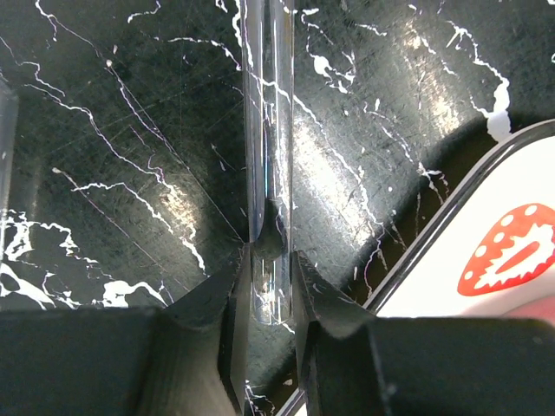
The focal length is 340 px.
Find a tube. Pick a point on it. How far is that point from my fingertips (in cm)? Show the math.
Where the fingertips would meet: at (274, 255), depth ~ 14.9 cm
Tube: at (266, 19), depth ~ 11.9 cm
Ahead = object depth - fingertip depth = 11.9 - 14.9 = -3.0 cm
Right of the fingertips ~ -0.2 cm
Down from the fingertips ~ -8.7 cm
Distance = sqrt(ahead**2 + right**2 + down**2) = sqrt((-3.0)**2 + (-0.2)**2 + (-8.7)**2) = 9.2 cm
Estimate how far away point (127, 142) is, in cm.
13.4
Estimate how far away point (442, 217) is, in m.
0.14
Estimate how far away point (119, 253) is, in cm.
15.0
